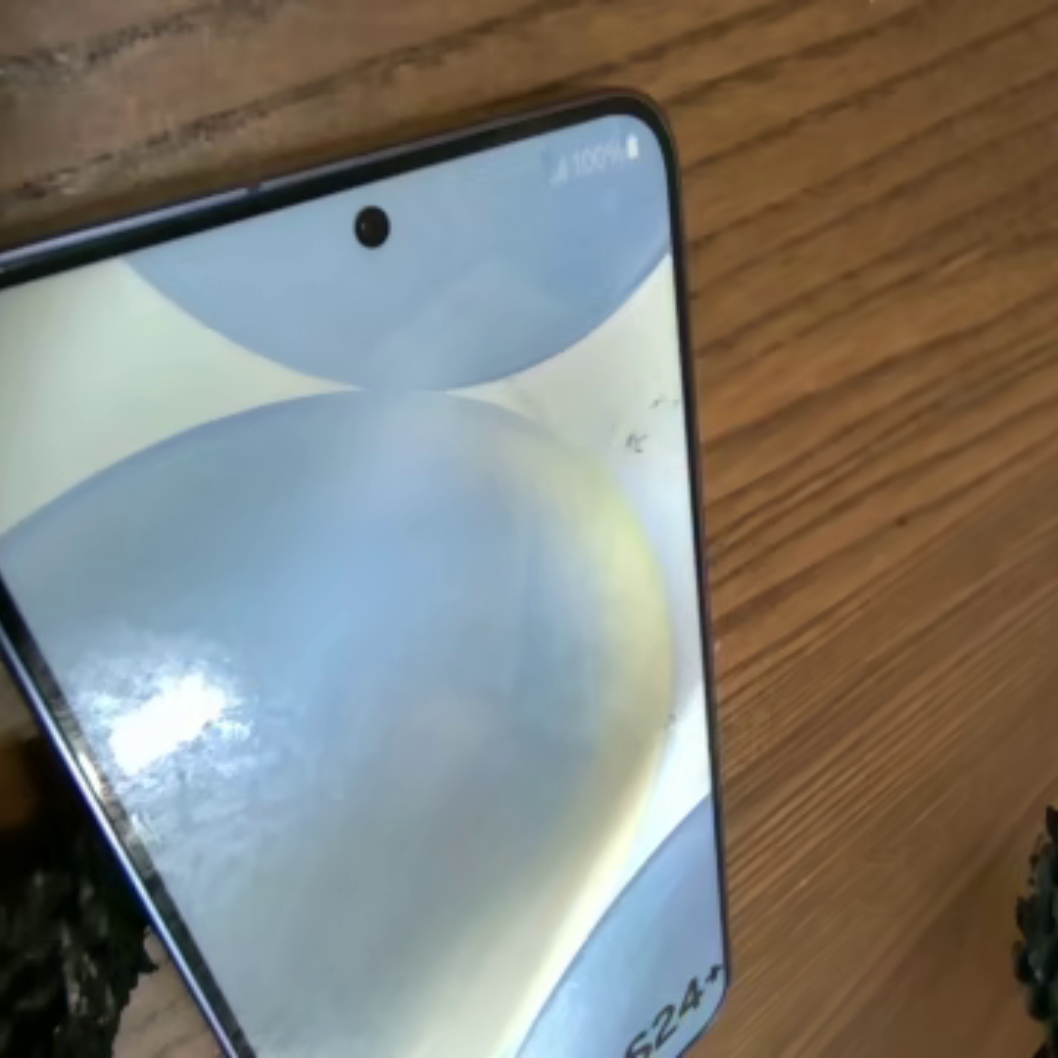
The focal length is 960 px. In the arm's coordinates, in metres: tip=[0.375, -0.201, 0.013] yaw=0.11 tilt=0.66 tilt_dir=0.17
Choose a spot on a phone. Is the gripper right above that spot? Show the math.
Phone: pixel (289, 430)
Where the gripper would land: (468, 759)
Offset right in the picture: about -0.015 m
Offset up in the picture: about 0.043 m
Picture right, in the arm's axes = (cos(yaw), sin(yaw)) = (cos(0.11), sin(0.11)) = (0.994, 0.110)
Picture up, in the arm's axes = (-sin(yaw), cos(yaw)) = (-0.110, 0.994)
Move = offset right * picture right + offset up * picture up = -0.015 * (0.994, 0.110) + 0.043 * (-0.110, 0.994) = (-0.020, 0.041) m
Target = tip + move = (0.375, -0.201) + (-0.020, 0.041) = (0.355, -0.160) m
Length of the move = sqrt((-0.020)^2 + 0.041^2) = 0.046 m
Lined up (within 0.02 m)? 0.046 >= 0.02, so no
